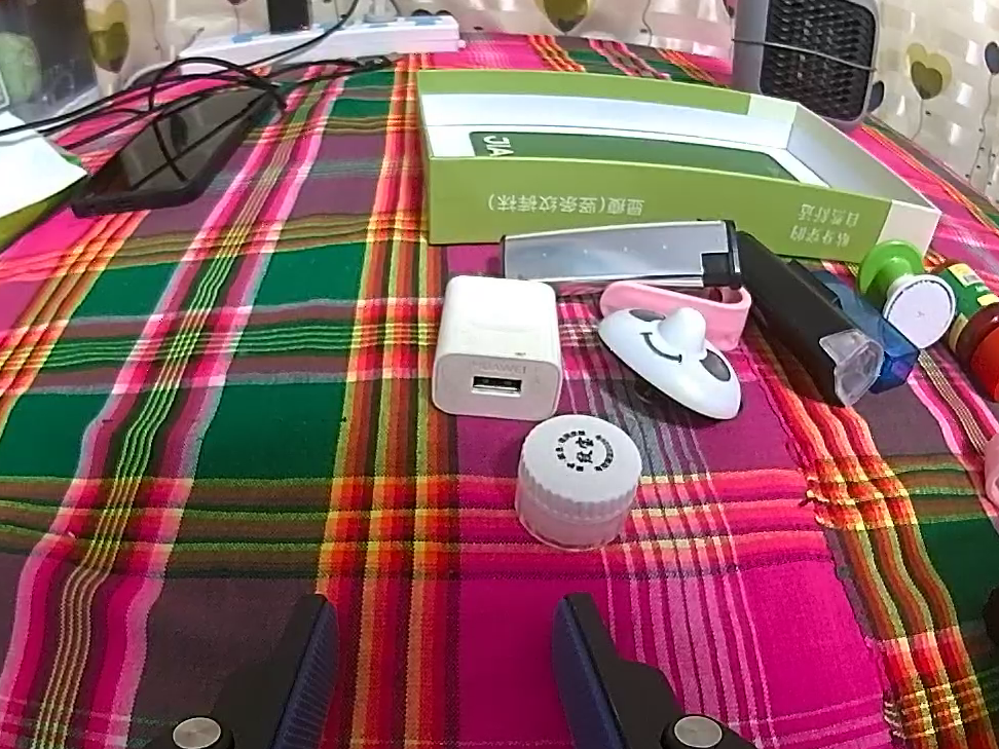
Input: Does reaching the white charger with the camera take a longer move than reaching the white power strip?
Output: no
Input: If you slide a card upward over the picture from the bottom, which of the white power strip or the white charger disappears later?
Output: the white power strip
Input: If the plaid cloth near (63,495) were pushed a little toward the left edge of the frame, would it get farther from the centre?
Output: yes
